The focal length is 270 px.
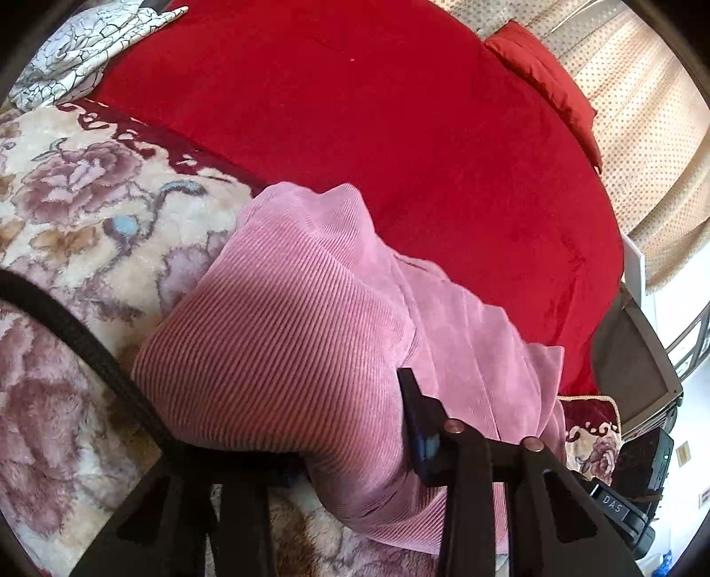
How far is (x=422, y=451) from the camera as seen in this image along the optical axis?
7.7 cm

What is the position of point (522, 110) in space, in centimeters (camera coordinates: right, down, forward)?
(34.4, -39.8, 36.8)

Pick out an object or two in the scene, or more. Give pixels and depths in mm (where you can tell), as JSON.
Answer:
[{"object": "floral blanket", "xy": [89, 213]}, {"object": "red cover", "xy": [400, 133], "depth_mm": 354}, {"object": "pink corduroy garment", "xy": [289, 337]}]

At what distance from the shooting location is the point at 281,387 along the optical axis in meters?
0.072

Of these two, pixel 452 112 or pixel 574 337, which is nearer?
pixel 452 112

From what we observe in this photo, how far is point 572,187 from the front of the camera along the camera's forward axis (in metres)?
0.421

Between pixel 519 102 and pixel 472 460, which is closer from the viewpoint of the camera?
pixel 472 460

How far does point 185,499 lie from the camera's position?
48 millimetres

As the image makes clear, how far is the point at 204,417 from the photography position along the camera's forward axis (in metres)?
0.063

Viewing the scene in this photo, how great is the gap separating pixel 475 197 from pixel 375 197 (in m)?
0.179

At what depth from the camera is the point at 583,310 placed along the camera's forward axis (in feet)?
1.675

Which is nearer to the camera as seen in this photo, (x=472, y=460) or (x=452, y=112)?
(x=472, y=460)

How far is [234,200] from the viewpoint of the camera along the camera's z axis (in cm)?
21.3

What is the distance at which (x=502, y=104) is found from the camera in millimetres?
362

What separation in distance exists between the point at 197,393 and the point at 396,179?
382 mm

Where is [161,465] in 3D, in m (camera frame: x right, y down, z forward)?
(-0.058, 0.049, 0.056)

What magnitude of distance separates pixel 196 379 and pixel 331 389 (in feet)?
0.130

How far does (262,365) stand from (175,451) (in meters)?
0.041
